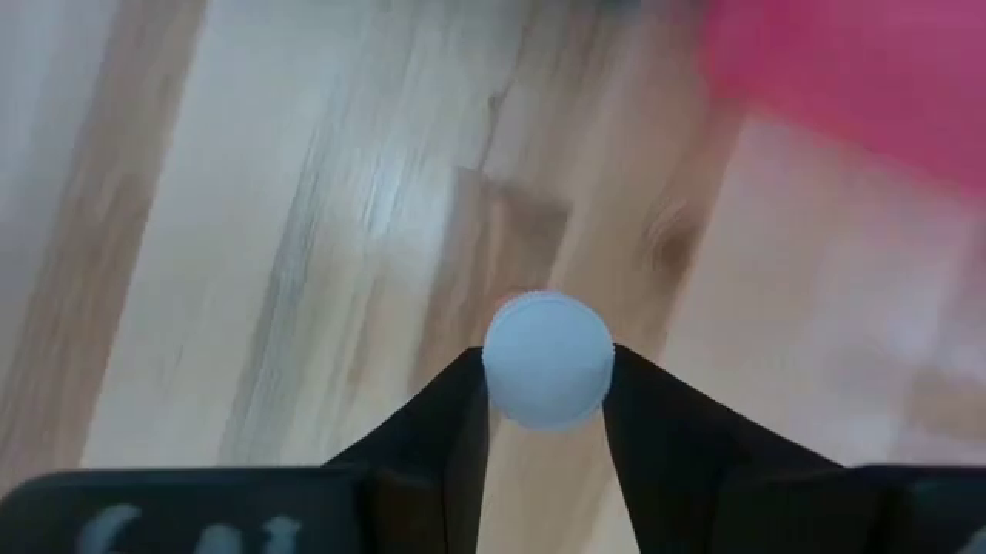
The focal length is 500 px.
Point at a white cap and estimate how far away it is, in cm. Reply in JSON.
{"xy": [549, 340], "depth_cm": 9.0}
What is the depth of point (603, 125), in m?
0.160
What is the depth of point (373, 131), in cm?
16.0
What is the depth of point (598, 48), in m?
0.158
